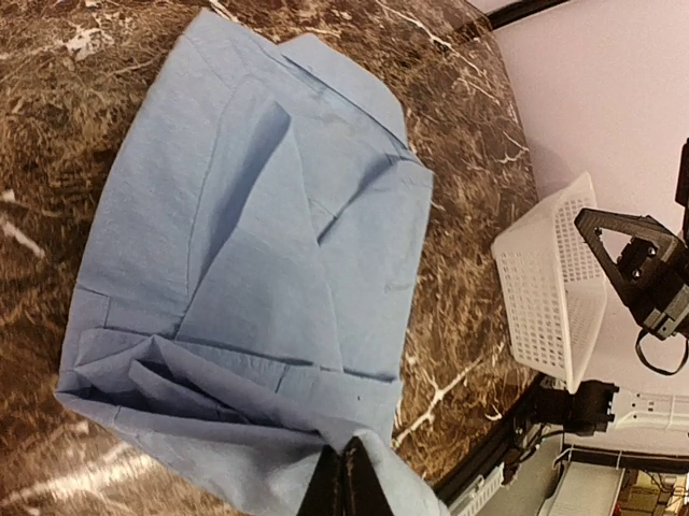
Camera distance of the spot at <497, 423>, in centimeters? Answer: 46.9
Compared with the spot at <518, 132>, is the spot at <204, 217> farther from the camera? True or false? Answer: false
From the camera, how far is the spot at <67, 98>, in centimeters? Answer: 17.1
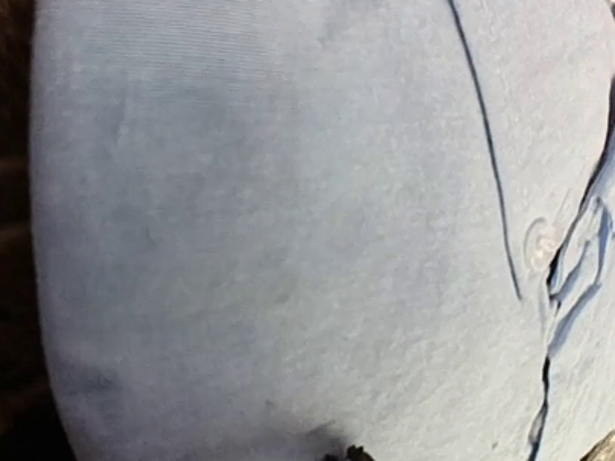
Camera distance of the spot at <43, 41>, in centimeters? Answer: 6.1
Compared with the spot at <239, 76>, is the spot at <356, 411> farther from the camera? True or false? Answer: true
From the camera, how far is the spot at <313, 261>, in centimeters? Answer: 9.9
